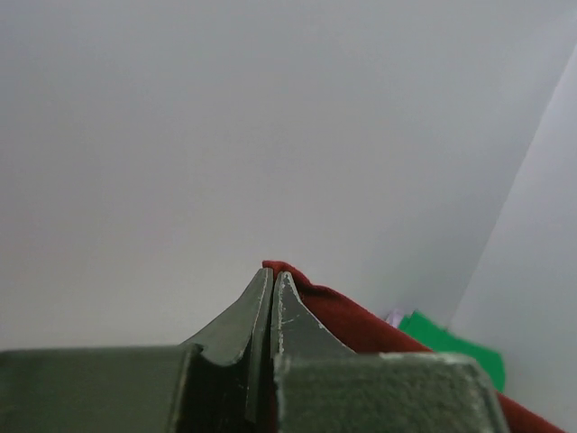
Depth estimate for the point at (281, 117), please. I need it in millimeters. It's roughly 640 millimeters from the lens.
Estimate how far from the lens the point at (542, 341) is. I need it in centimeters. It's roughly 81.1 centimeters from the lens.
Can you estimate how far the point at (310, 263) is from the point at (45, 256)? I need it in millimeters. About 510 millimeters apart.
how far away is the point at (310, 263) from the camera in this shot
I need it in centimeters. I'd estimate 79.7 centimeters.
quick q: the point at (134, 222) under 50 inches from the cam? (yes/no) yes
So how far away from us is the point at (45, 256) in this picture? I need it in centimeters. Maybe 60.8 centimeters.
